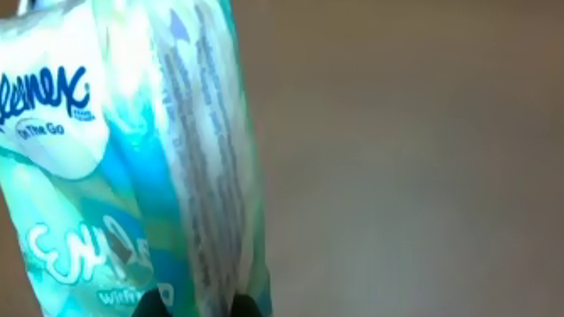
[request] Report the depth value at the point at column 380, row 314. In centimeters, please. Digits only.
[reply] 37.6
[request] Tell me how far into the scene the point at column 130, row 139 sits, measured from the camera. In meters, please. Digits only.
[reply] 0.080
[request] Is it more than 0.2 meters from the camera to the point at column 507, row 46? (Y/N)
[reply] Y
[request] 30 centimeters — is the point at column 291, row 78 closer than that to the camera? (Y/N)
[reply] N
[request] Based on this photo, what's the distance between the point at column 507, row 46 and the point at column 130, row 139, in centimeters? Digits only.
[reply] 39.8
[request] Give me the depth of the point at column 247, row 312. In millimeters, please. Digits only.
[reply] 84
